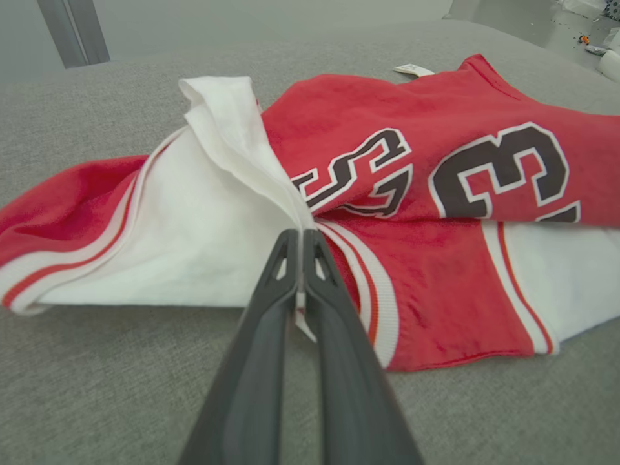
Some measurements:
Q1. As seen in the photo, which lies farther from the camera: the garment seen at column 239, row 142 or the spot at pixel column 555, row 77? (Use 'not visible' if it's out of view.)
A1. The spot at pixel column 555, row 77

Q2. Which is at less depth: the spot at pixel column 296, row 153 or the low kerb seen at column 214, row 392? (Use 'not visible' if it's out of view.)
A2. not visible

